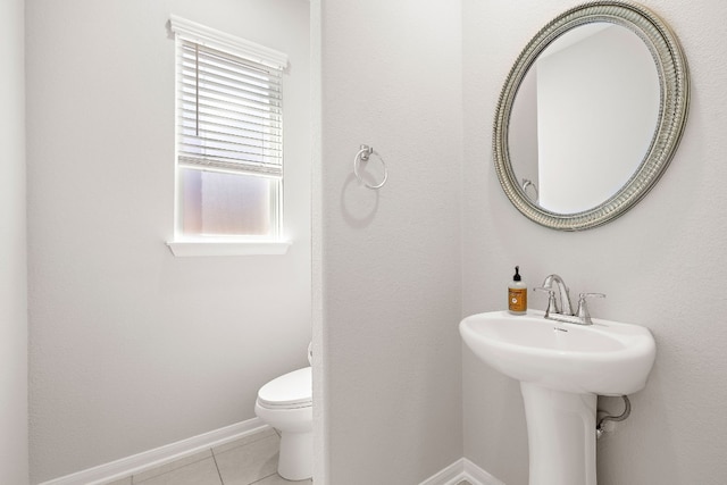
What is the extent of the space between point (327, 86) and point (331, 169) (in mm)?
292

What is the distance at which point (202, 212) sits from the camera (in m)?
1.91

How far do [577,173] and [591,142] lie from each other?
11 centimetres

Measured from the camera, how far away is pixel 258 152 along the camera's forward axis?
2.06 m

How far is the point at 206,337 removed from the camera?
6.05 feet

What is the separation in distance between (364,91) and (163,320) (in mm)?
1553

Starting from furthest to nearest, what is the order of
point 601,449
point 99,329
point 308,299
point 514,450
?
point 308,299, point 99,329, point 514,450, point 601,449

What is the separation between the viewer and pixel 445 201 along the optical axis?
148 centimetres

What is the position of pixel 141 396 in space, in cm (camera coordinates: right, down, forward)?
(-115, 80, 165)

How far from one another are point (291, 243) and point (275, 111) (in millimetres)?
868

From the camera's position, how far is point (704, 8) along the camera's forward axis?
88cm

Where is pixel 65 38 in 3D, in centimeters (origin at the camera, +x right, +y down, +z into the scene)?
(-139, -95, 149)

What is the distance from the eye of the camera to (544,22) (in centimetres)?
122

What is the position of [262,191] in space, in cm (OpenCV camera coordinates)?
(-67, -34, 212)

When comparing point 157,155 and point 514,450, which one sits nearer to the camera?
point 514,450

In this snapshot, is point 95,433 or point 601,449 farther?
point 95,433

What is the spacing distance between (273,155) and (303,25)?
3.02 feet

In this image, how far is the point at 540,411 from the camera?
1.02m

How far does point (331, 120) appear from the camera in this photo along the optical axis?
3.75 feet

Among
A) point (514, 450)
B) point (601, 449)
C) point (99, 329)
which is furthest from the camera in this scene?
point (99, 329)

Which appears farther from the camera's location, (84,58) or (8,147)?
(84,58)

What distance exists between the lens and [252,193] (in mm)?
2086

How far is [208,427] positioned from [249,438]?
0.25 m
